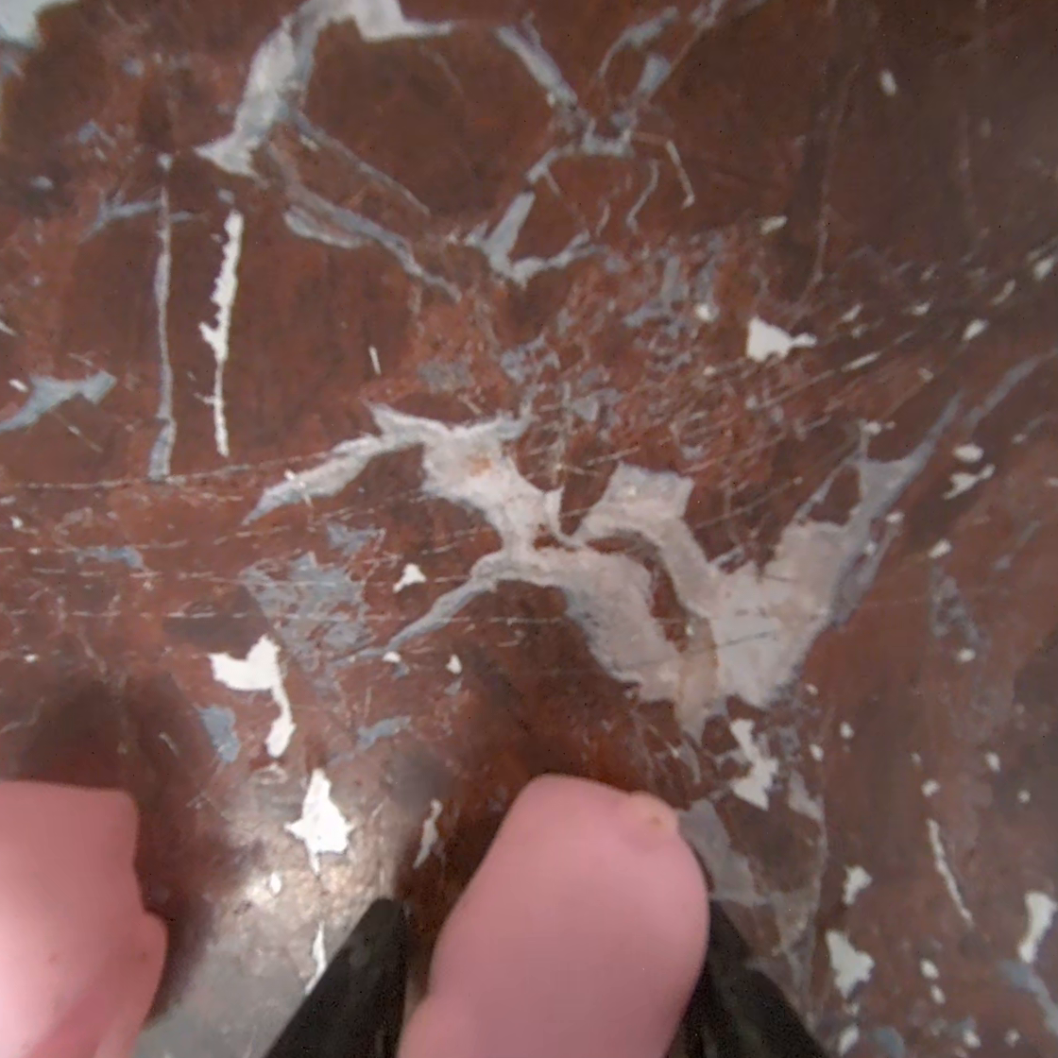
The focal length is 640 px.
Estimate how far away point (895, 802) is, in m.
0.10
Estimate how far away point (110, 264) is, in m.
0.10
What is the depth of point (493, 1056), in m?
0.08
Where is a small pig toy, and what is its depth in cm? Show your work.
Location: (568, 957)
Edge pixels: (444, 927), (688, 1000)
Apparent size = sqrt((688 - 444)^2 + (1000 - 927)^2) = 255 px
True size ≈ 3.2 cm
Distance = focal length * true size / apparent size = 640 * 3.2 / 255 = 8.0 cm
